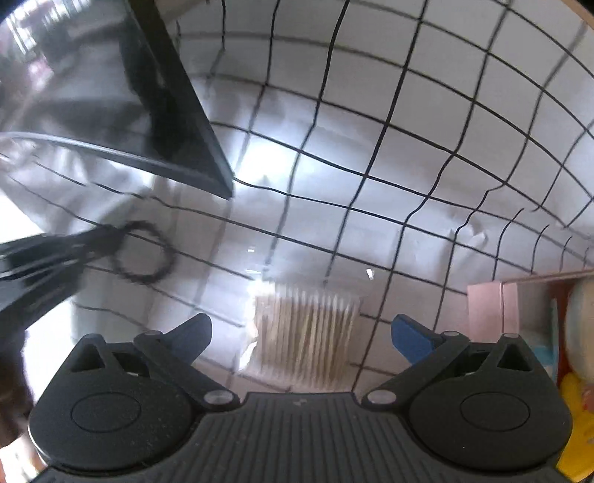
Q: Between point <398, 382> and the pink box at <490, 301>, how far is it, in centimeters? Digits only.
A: 14.9
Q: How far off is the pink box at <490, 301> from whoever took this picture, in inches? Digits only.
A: 6.4
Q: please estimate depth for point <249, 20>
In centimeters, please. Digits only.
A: 14.2
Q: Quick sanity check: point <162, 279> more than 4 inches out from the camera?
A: Yes
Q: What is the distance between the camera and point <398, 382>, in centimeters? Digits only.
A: 6.3
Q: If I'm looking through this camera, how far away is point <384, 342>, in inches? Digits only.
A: 7.2
